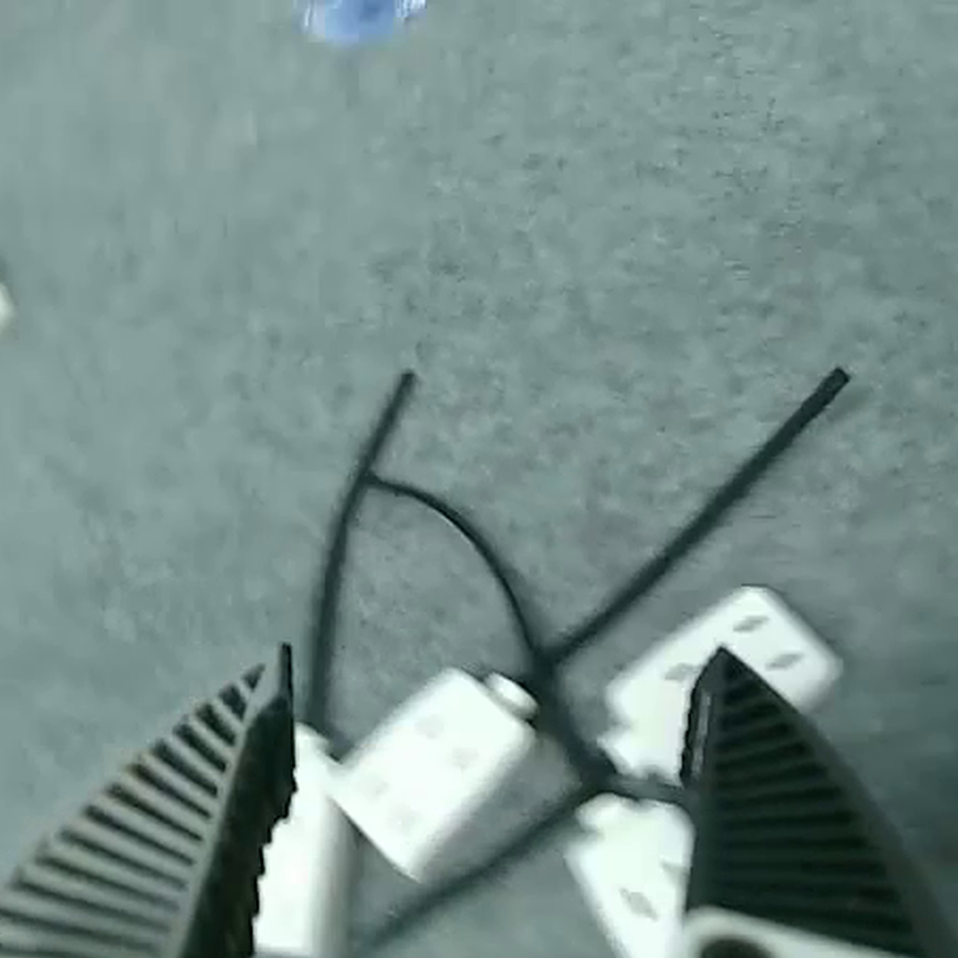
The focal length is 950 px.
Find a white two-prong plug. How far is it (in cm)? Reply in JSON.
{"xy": [300, 922], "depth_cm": 24.4}
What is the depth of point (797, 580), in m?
0.27
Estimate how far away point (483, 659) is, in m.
0.28
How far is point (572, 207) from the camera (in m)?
0.35
